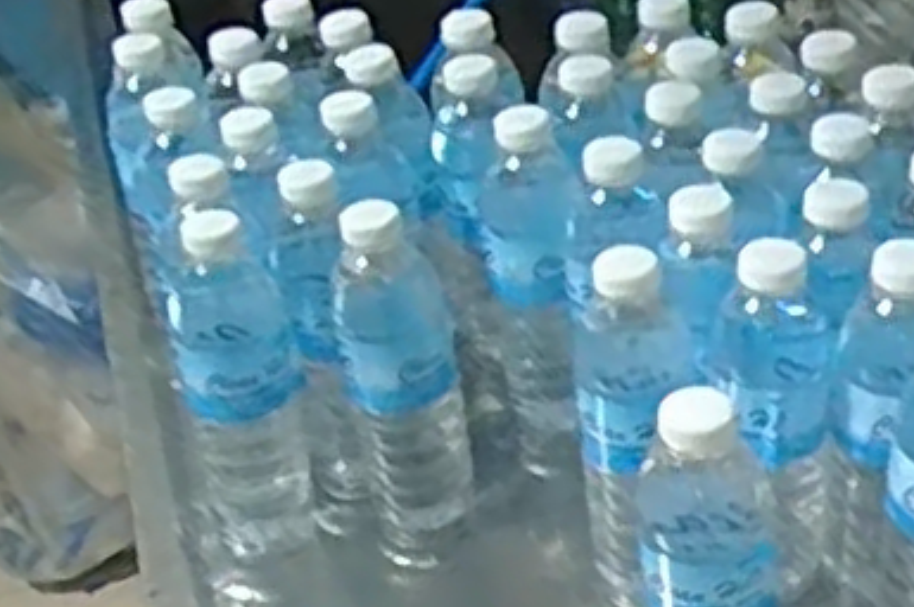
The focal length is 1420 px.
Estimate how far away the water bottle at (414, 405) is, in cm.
79.1
